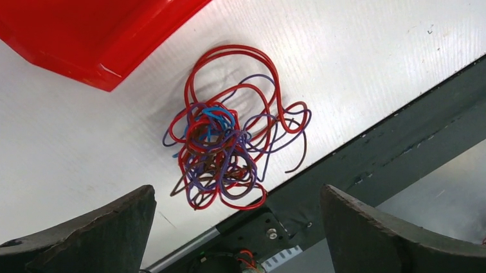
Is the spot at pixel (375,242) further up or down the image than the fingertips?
down

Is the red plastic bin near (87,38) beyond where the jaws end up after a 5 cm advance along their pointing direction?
yep

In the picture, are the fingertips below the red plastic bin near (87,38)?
yep

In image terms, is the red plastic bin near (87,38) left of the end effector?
yep

